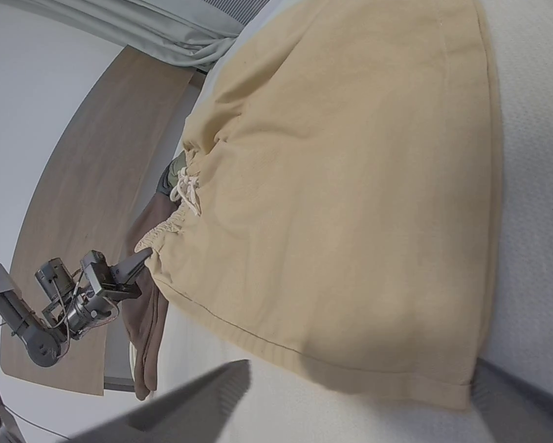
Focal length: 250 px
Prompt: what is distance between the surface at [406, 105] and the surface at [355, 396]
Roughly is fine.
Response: 14 centimetres

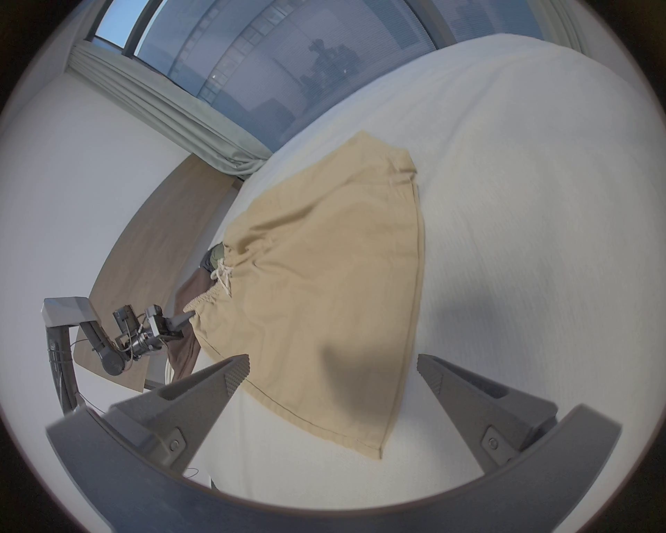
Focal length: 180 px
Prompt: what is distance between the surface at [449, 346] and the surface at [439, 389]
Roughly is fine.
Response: 3 centimetres

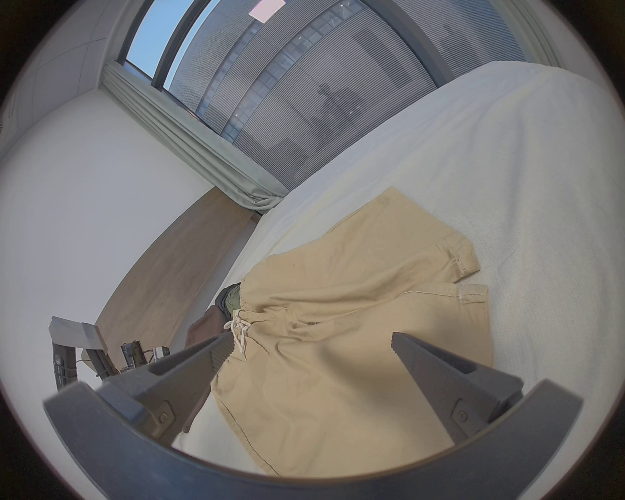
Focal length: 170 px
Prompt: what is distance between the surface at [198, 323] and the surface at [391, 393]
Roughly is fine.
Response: 59 centimetres

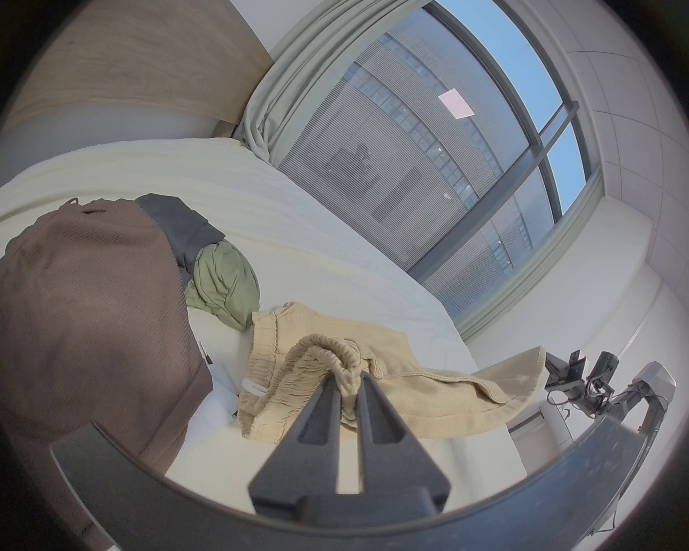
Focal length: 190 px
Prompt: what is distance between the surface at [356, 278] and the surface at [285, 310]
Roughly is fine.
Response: 38 centimetres

